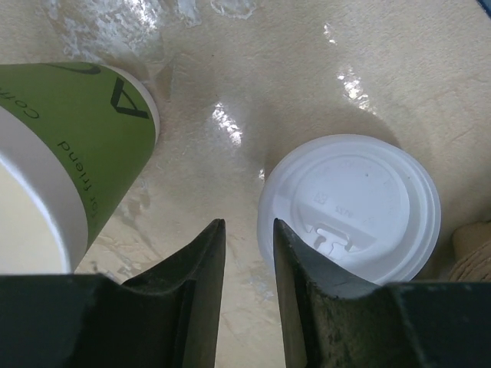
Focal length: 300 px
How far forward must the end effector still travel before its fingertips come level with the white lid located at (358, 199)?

approx. 24 mm

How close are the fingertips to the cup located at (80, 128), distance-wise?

approx. 83 mm

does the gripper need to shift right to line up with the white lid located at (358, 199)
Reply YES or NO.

YES

